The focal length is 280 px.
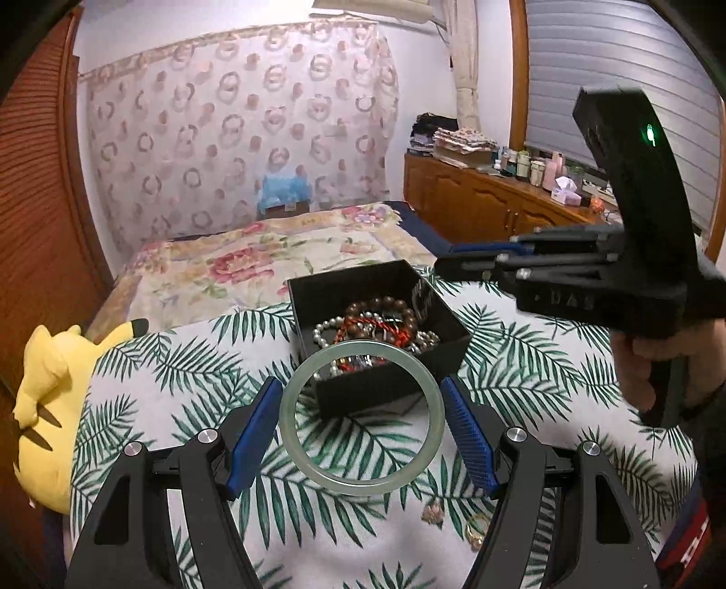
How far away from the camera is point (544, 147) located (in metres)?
1.305

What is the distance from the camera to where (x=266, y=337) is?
0.284 meters

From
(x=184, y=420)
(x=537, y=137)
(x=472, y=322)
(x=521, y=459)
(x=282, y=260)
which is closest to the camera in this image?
(x=521, y=459)

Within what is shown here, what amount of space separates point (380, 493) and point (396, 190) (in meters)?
2.344

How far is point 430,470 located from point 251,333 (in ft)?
0.734

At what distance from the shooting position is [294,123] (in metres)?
1.589

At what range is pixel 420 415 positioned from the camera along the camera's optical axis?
0.215 m

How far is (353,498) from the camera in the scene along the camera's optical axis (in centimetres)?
16.1

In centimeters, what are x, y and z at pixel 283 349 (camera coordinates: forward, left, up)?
(27.1, 7.9, -4.1)

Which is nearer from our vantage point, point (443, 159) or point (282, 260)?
point (282, 260)

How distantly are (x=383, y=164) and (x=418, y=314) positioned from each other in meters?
2.020

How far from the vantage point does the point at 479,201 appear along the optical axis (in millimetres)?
1461

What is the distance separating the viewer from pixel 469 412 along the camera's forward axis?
0.289ft

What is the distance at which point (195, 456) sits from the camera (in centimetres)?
6.1

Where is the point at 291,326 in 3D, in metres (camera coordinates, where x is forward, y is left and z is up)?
(0.298, 0.077, -0.020)

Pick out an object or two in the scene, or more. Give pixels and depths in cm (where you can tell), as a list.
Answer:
- black jewelry box (363, 394): 20.2 cm
- small brooch (431, 515): 14.9 cm
- gold ring (475, 531)
- yellow plush toy (45, 399)
- pale green jade bangle (289, 430)

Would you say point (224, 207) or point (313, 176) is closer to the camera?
point (224, 207)

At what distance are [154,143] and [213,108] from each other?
1.556 ft
